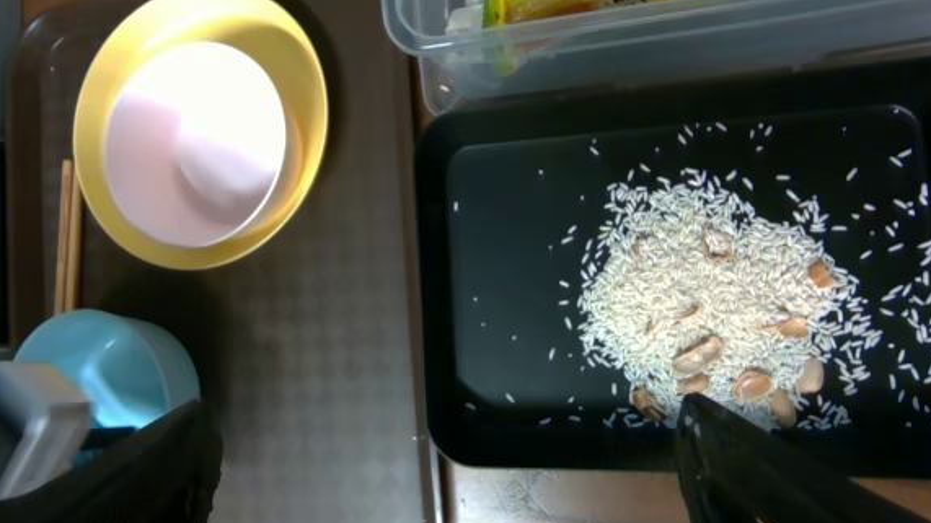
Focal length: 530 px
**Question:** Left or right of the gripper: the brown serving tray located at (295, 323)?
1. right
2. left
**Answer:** 2

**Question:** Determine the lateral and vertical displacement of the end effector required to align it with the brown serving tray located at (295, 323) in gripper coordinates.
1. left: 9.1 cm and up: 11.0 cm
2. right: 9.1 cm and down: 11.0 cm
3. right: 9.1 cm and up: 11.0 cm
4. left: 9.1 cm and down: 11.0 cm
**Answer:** 4

